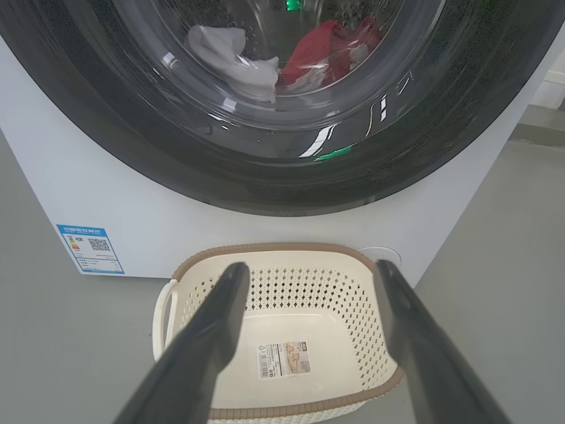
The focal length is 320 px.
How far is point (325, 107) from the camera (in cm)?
36.1
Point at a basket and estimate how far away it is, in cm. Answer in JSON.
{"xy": [311, 366], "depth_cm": 49.6}
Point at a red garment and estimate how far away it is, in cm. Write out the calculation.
Pixel: (326, 44)
Edges: (310, 31), (347, 72)
Span in pixels = √((347 - 310)² + (72 - 31)²) = 55 px
Physical span ≈ 6.9 cm
Depth = focal length · physical span / span in pixels = 320 · 6.9 / 55 = 40.1 cm
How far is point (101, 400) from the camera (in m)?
0.42
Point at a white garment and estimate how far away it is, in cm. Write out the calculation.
Pixel: (215, 43)
Edges: (197, 25), (274, 89)
Span in pixels = √((274 - 197)² + (89 - 25)²) = 100 px
Physical span ≈ 11.5 cm
Depth = focal length · physical span / span in pixels = 320 · 11.5 / 100 = 36.8 cm
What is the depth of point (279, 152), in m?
0.35
